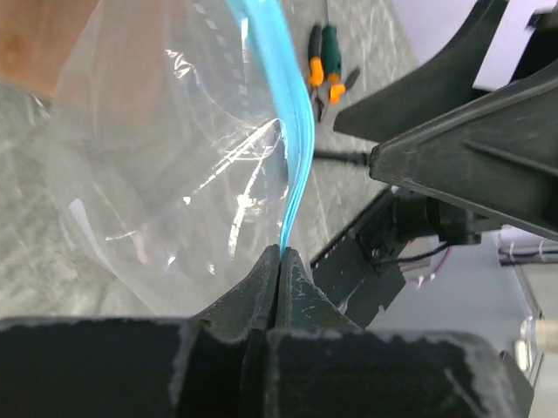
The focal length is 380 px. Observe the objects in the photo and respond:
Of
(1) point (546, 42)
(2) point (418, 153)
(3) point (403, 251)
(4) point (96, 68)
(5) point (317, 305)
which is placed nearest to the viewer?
(5) point (317, 305)

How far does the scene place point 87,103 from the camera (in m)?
0.317

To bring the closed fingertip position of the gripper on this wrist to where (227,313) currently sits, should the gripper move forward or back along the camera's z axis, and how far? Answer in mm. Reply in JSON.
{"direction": "back", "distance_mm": 67}

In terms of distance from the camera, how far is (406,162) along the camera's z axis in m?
0.141

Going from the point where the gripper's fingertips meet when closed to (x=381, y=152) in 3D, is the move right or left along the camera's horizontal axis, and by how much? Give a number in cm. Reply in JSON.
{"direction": "right", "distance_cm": 3.7}

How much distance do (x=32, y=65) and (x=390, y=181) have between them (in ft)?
0.965

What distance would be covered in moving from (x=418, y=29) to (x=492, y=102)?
63.0cm

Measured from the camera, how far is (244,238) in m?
0.396

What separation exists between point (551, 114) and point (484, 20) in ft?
0.352

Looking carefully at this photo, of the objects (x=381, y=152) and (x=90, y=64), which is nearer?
(x=381, y=152)

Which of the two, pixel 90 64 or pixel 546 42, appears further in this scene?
pixel 90 64

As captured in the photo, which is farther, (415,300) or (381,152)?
(415,300)

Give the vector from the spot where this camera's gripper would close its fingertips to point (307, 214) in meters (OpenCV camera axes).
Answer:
(0.033, -0.012, 0.306)

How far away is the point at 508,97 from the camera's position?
0.421 feet

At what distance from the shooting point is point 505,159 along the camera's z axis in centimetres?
13.9

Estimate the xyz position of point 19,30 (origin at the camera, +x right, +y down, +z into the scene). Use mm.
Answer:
(-197, -136, 296)

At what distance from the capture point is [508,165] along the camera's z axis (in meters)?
0.140

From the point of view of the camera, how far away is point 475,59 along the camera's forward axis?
21.5cm

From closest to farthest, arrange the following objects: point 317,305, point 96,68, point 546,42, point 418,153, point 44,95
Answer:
1. point 317,305
2. point 418,153
3. point 546,42
4. point 44,95
5. point 96,68

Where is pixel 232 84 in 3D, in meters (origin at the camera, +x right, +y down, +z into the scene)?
(-0.050, -0.134, 0.410)

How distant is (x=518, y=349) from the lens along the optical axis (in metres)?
0.713

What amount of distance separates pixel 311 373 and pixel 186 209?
0.347 m

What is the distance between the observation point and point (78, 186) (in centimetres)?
31.3

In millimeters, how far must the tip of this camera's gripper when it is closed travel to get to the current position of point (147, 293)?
223

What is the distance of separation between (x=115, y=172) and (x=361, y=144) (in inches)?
13.33

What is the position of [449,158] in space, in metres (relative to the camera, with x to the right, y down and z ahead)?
(0.065, -0.019, 0.140)

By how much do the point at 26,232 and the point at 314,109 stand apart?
13.38 inches
